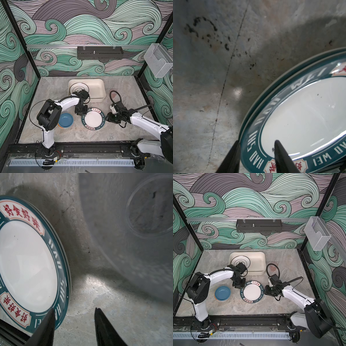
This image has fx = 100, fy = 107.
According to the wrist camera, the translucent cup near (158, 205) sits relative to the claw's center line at 8.8 centimeters up.
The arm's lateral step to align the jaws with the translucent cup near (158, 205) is 7.2 centimeters to the right.
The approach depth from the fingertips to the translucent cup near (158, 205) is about 2.9 centimeters.
